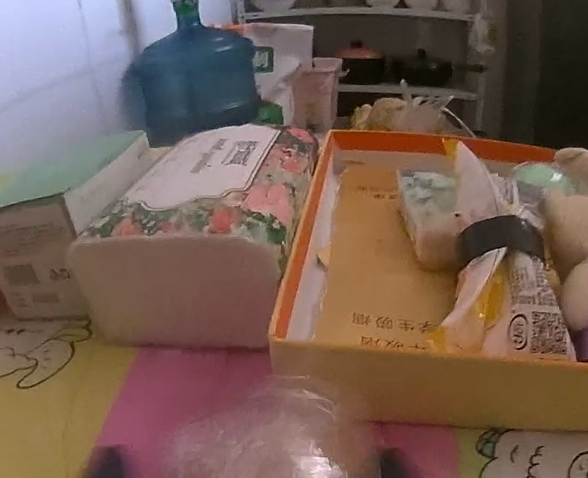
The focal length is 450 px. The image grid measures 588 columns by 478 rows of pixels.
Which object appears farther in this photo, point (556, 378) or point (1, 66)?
point (1, 66)

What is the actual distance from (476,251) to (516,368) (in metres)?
0.062

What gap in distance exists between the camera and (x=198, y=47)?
2.891 ft

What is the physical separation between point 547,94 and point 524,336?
1.777 m

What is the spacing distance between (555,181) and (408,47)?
1.931m

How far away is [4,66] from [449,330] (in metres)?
0.679

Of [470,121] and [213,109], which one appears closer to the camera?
[213,109]

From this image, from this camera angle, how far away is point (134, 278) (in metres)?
0.163

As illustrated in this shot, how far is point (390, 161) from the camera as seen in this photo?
32.4 cm

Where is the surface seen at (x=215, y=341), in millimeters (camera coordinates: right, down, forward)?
(-31, 41, 175)

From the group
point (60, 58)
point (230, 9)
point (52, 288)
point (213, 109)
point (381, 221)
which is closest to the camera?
point (52, 288)

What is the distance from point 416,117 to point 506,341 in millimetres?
1002

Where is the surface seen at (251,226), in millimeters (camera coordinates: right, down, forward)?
(-14, -4, 154)

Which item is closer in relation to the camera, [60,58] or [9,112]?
[9,112]

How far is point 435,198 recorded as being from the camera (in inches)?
9.11

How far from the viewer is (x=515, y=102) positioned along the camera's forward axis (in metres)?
1.791

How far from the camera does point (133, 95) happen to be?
3.078 feet

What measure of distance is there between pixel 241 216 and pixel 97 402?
0.302 ft

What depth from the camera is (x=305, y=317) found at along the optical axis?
17.7cm

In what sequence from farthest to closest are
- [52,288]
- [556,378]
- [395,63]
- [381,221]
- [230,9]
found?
[395,63], [230,9], [381,221], [52,288], [556,378]

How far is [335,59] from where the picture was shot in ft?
4.554

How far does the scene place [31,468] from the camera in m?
0.128

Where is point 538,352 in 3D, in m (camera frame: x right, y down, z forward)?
(0.090, 0.036, 0.143)
